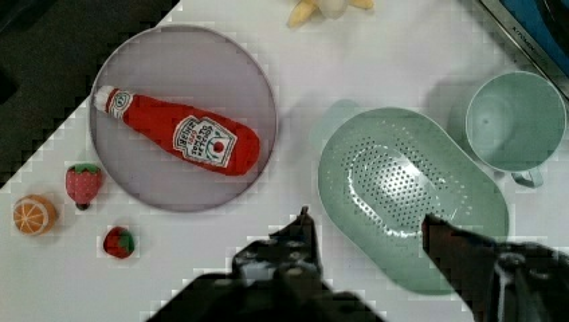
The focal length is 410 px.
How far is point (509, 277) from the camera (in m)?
0.12
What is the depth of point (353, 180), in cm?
56.4
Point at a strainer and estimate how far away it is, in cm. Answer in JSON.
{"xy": [409, 193], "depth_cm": 56.5}
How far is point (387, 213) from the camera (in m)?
0.57
